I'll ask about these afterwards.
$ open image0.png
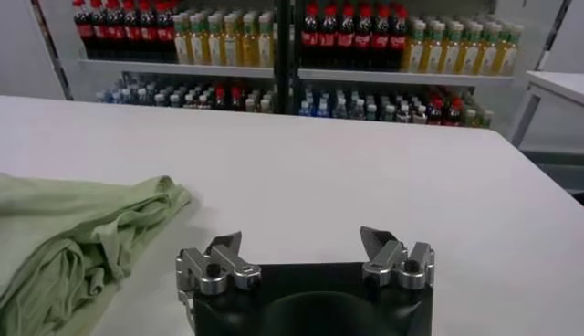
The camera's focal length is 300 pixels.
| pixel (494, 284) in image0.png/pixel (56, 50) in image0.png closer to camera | Pixel (494, 284) in image0.png. |
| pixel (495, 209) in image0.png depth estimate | 38.8 centimetres. |
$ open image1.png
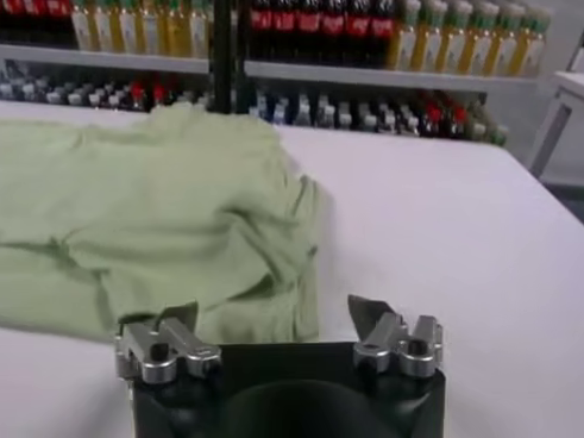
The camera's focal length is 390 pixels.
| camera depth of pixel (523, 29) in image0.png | 118.2 centimetres. |
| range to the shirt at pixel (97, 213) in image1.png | 34.3 centimetres. |
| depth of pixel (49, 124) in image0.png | 56.5 centimetres. |
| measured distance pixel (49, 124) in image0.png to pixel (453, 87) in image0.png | 156.3 centimetres. |
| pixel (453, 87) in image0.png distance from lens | 145.3 centimetres. |
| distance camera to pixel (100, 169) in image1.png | 41.3 centimetres. |
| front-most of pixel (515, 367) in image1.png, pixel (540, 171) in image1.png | Pixel (515, 367) in image1.png. |
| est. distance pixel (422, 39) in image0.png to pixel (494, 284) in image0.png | 117.0 centimetres. |
